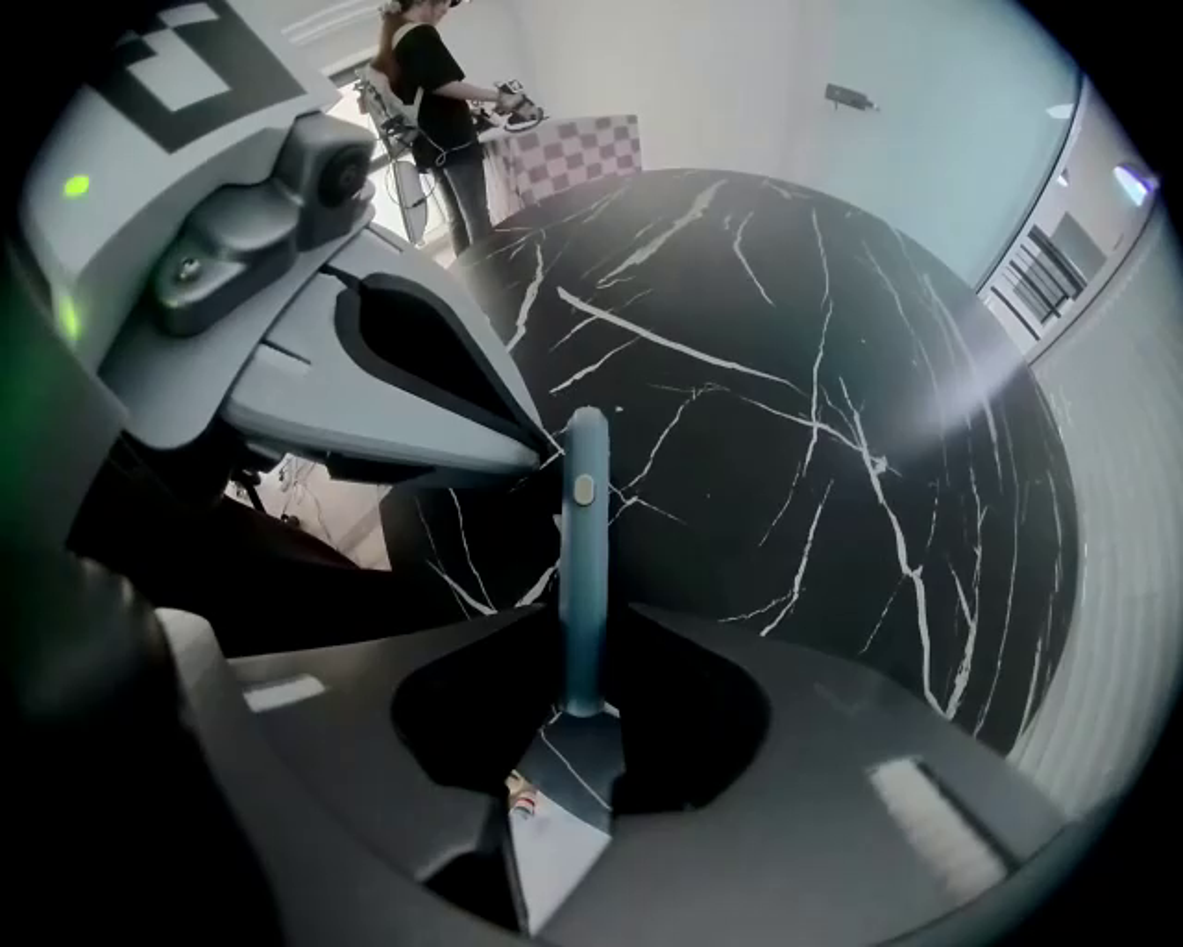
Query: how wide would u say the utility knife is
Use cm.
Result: 1.8 centimetres
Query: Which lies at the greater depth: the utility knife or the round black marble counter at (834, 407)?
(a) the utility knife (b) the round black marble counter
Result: (b) the round black marble counter
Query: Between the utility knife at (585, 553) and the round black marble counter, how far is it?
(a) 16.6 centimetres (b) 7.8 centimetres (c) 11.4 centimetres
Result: (a) 16.6 centimetres
